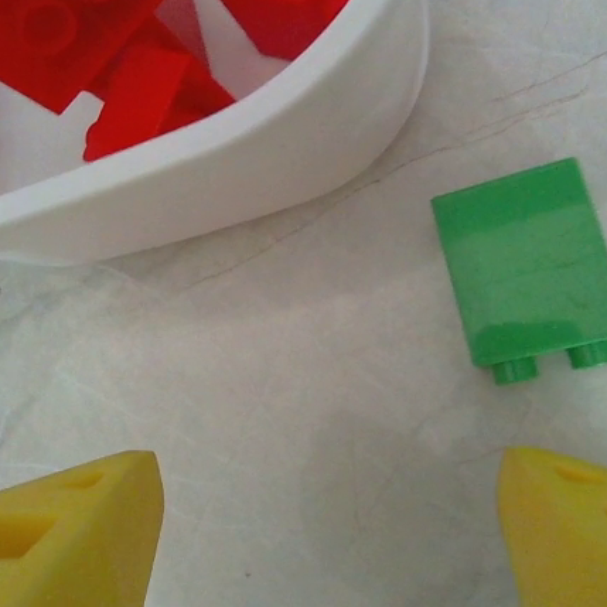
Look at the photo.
Does a leftward translation of the gripper move it away from the loose green lego seen at (x=531, y=268)? Yes
The loose green lego seen at (x=531, y=268) doesn't move. Which direction in the frame, up or down, does the white bin seen at (x=297, y=140) have to travel to reach it? Down
To bring the loose green lego seen at (x=531, y=268) to the white bin seen at (x=297, y=140), is the motion to the right or to the left in the image? Left
In the direction the gripper is pointing, would moving 0.04 meters take the fingertips beyond the white bin seen at (x=297, y=140)? Yes
